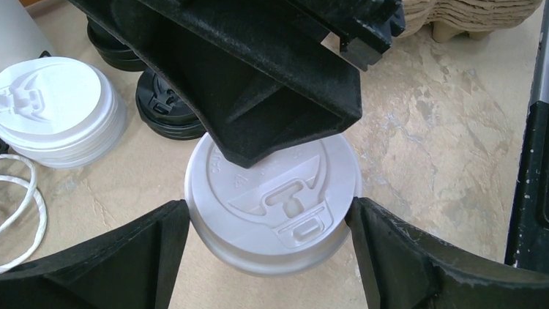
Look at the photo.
fingers to the white round plastic lid at column 267, row 210 how far
(Unit: cm)
=> Around 0.8 cm.
